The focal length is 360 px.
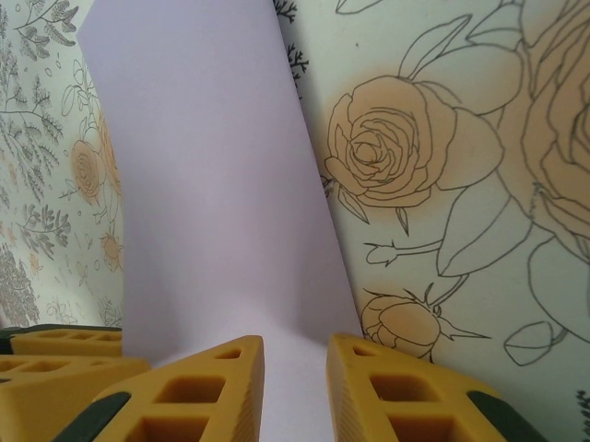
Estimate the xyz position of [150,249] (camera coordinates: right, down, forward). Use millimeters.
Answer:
(-56, 11, 141)

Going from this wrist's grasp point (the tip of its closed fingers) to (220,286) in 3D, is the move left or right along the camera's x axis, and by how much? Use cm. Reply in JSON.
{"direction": "left", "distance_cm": 2.5}

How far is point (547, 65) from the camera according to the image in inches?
2.09

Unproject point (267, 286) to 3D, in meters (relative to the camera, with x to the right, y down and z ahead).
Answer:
(-0.008, 0.019, 0.103)

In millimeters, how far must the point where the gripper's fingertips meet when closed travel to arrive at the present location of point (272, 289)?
18

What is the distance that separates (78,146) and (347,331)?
148 millimetres

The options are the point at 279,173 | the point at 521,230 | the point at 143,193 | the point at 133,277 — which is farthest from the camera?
the point at 133,277

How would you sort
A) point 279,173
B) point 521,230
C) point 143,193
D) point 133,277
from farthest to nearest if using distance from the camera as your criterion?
point 133,277 > point 143,193 > point 279,173 > point 521,230

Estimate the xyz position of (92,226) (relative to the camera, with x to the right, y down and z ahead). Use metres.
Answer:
(-0.099, 0.003, 0.175)

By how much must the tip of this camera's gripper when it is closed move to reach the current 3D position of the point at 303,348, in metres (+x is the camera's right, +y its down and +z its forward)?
(0.002, 0.001, 0.006)

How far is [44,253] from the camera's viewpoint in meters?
0.24

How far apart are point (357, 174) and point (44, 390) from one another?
0.10 m

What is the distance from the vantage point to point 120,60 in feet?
0.41

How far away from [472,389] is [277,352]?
0.186 feet

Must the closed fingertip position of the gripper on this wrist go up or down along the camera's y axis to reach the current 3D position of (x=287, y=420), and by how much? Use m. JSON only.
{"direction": "down", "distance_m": 0.028}

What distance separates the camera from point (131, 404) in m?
0.06

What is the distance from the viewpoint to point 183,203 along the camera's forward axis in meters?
0.12

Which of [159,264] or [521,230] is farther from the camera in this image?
[159,264]

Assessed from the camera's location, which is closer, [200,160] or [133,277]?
[200,160]

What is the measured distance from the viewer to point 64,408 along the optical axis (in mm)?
96

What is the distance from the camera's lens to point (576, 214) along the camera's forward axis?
55 millimetres

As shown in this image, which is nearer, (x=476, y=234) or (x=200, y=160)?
(x=476, y=234)

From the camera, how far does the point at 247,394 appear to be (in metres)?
0.07

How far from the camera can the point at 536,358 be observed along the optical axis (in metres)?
0.06

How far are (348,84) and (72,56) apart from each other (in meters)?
0.13

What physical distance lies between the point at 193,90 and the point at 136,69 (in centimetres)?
3.1

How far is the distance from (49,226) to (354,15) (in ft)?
0.73
